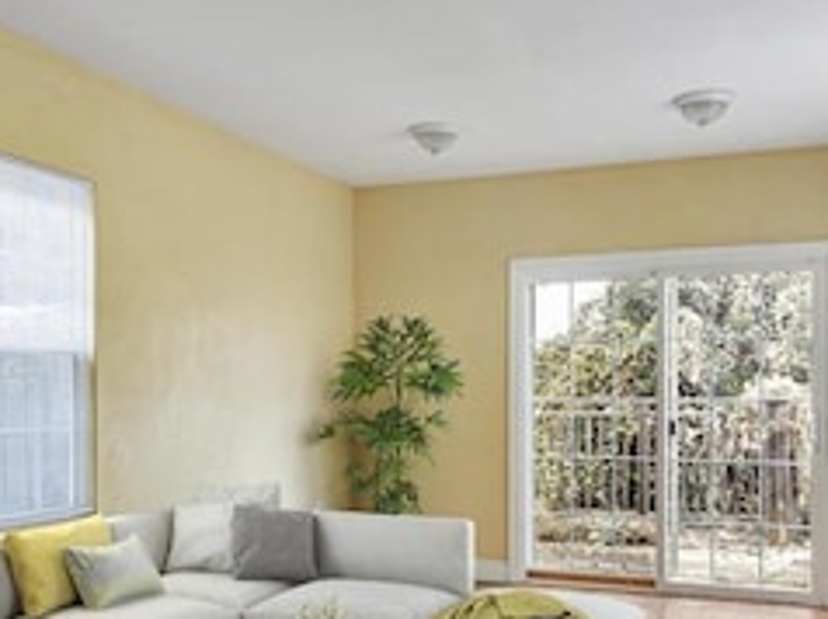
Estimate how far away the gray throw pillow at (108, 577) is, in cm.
411.7
